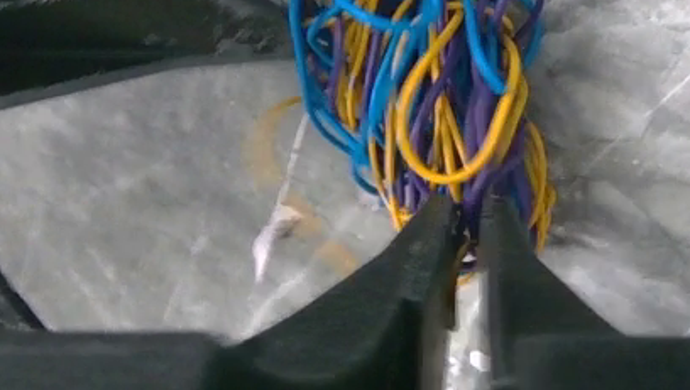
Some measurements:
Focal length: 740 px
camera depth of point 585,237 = 0.16 m.
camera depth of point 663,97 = 0.14 m.
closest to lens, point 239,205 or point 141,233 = Point 239,205.
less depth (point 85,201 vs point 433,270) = Point 433,270.
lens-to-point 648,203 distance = 0.15 m.
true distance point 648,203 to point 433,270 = 0.07 m.
